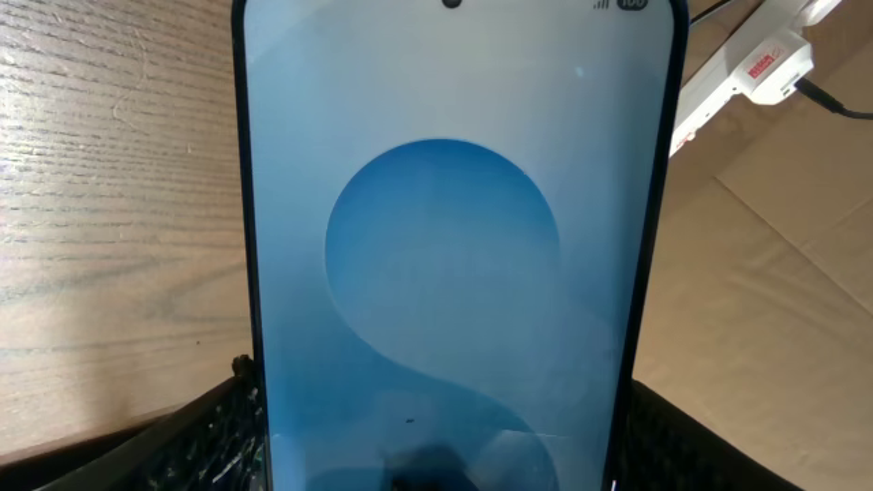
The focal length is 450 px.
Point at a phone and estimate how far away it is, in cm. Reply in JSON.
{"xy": [456, 122], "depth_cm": 6.9}
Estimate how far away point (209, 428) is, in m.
0.074
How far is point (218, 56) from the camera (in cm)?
15.6
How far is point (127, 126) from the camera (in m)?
0.157
